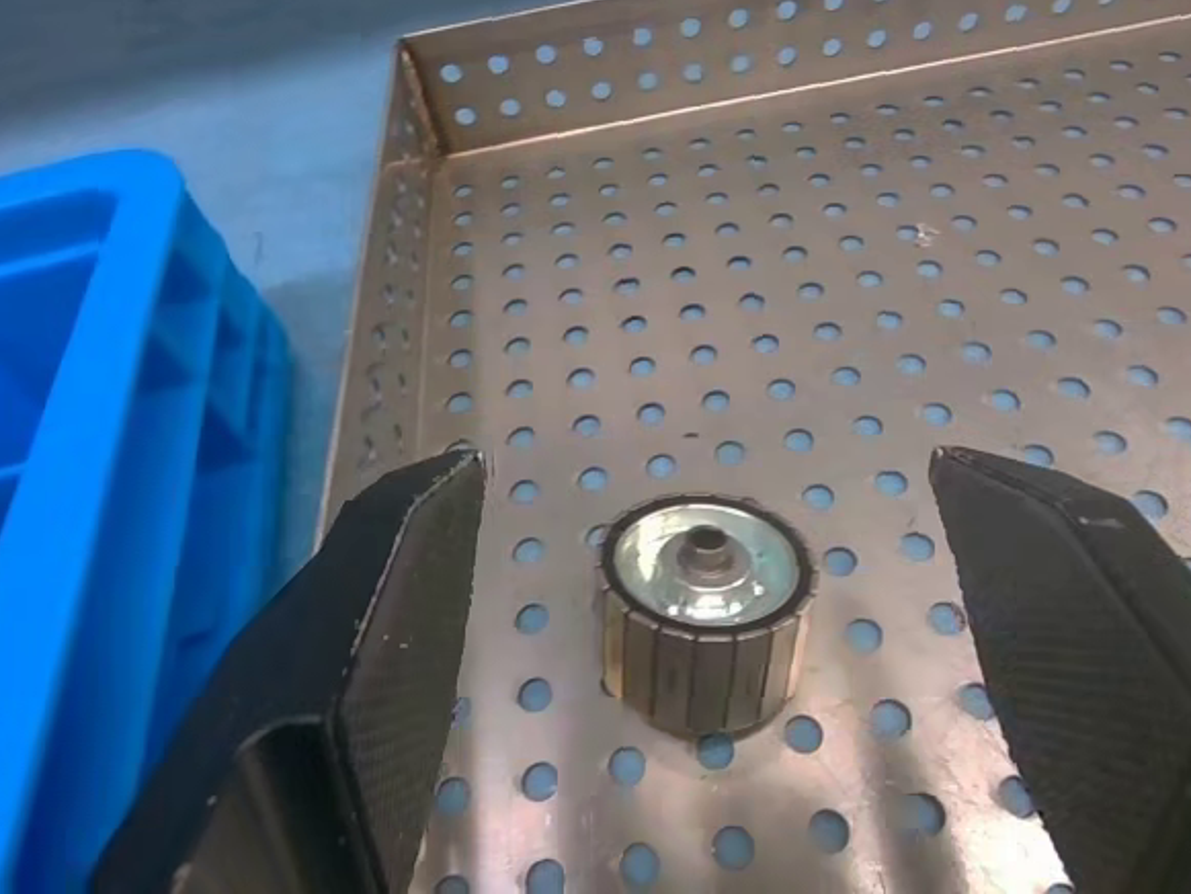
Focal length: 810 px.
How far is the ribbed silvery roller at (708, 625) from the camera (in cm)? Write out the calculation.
True size ≈ 3.9 cm
Endpoints: (708, 497), (708, 730)
Size in pixels = 730 − 497 = 233 px
Distance = focal length × true size ÷ size in pixels = 810 × 3.9 ÷ 233 = 13.6 cm
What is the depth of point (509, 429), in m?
0.184
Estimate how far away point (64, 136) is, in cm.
30.3
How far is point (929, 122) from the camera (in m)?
0.243
